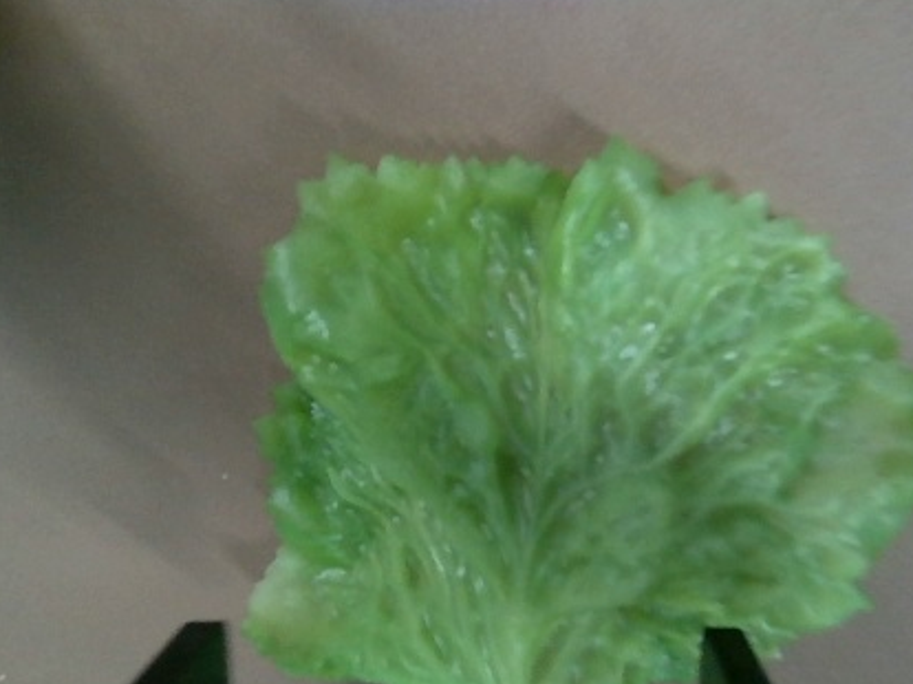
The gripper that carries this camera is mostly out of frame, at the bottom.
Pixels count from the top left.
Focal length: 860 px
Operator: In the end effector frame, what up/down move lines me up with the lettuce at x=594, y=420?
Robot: Move 0.050m up.
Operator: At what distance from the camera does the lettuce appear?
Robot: Roughly 0.138m from the viewpoint.
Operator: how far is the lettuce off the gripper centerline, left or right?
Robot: 0.021m right, more or less.
